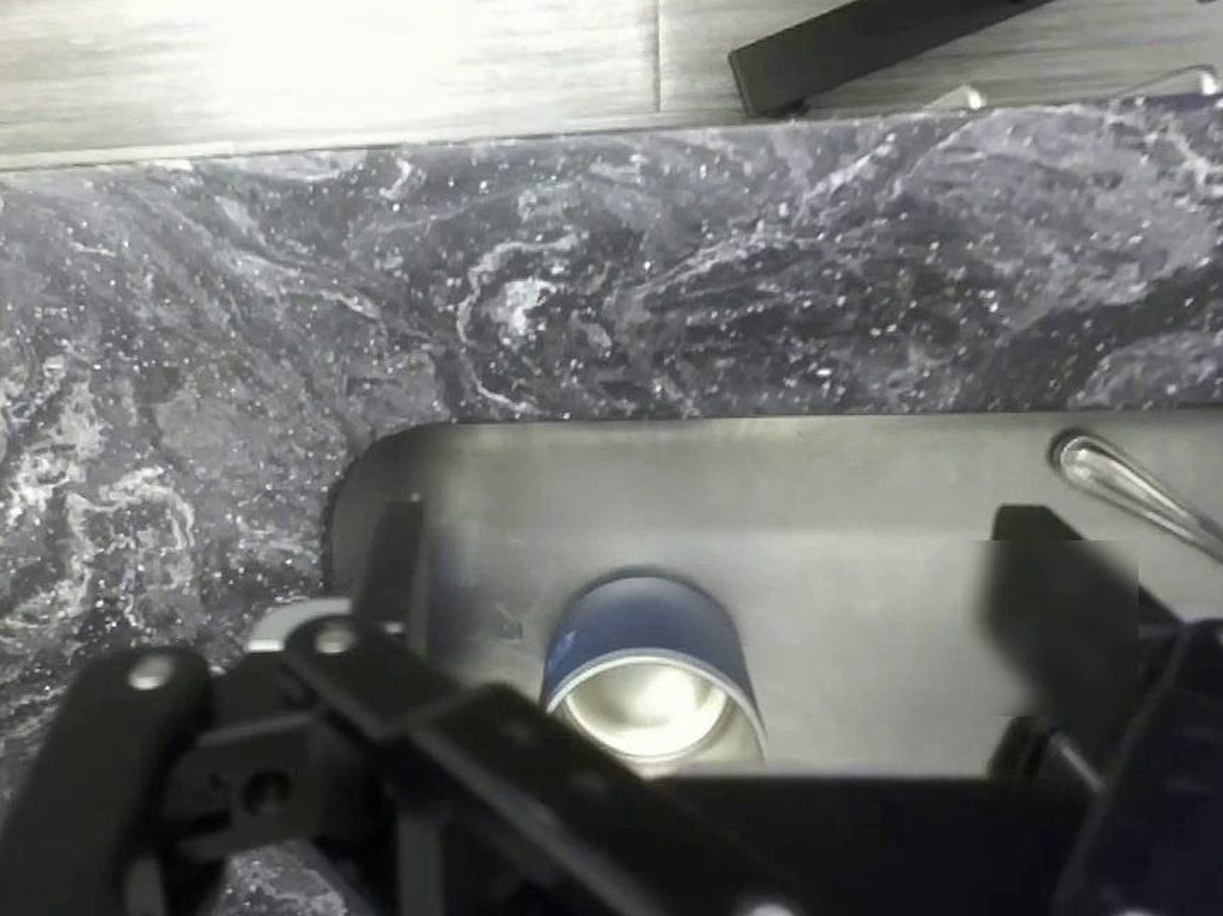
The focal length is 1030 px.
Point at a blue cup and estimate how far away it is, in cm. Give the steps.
Pixel: (646, 607)
Endpoints: (542, 686), (744, 662)
Size in the image = sqrt((744 - 542)^2 + (686 - 662)^2) = 203 px
Actual size ≈ 8.4 cm
Depth = focal length * actual size / size in the image = 1030 * 8.4 / 203 = 42.6 cm
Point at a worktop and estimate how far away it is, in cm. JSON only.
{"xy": [717, 277], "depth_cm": 31.1}
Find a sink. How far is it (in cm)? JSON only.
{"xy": [846, 486], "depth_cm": 45.0}
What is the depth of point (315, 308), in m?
0.330
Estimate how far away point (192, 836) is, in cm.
11.0
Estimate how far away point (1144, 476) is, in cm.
43.3
